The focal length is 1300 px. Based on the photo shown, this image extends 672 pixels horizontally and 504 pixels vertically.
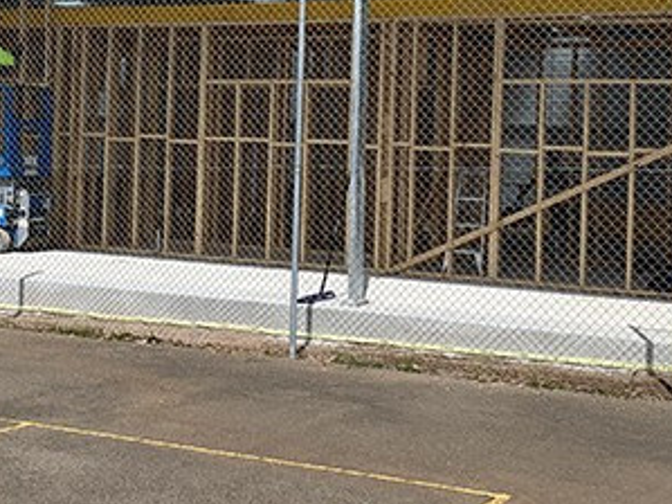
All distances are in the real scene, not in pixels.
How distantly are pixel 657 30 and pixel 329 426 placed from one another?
23.6 ft

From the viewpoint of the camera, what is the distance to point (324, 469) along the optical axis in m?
6.98

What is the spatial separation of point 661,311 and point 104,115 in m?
7.59

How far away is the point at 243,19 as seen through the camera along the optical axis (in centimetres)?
1512

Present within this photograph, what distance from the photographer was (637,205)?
13.7 m

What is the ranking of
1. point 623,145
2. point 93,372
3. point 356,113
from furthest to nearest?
point 623,145 > point 356,113 > point 93,372

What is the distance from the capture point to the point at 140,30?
51.6 feet

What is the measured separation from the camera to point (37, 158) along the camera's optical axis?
15.8 metres

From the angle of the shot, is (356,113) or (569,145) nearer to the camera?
(356,113)

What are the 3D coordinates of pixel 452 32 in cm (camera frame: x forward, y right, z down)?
(1432, 128, -242)

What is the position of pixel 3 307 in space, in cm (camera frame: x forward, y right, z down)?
(1215, -314, 52)

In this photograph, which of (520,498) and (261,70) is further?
(261,70)

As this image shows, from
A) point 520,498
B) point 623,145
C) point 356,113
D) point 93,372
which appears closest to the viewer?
point 520,498

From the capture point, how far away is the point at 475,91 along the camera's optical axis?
1437cm

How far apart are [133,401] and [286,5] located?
299 inches

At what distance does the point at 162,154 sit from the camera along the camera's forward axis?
622 inches

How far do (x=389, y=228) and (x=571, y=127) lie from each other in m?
2.29

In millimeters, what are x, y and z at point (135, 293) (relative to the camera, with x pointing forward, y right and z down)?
(11601, -1791, 371)

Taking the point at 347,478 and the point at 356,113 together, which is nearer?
the point at 347,478

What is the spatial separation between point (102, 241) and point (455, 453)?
31.6 ft

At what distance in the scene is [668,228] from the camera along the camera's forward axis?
13623 mm

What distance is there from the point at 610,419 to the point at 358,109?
3852 mm

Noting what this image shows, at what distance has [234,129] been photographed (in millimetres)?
15299
